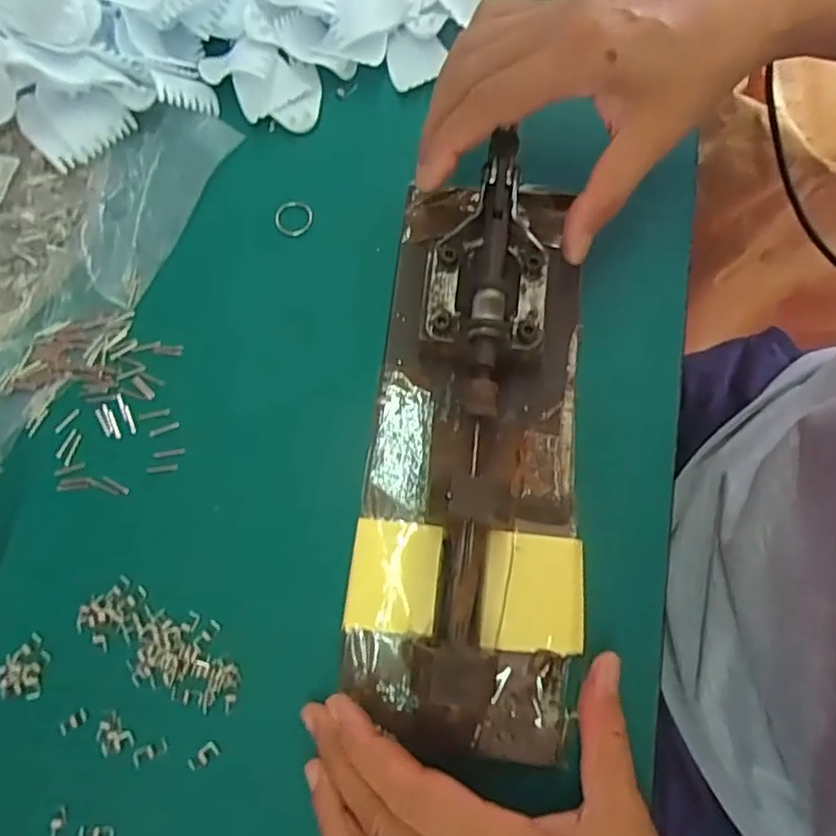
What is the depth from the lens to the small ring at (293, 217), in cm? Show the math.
Edges: (273, 219), (314, 219)
True size across the view ≈ 2.3 cm
Size in the image = 314 - 273 = 41 px
Focal length ≈ 630 px
Distance = focal length * true size / size in the image = 630 * 2.3 / 41 = 35.3 cm
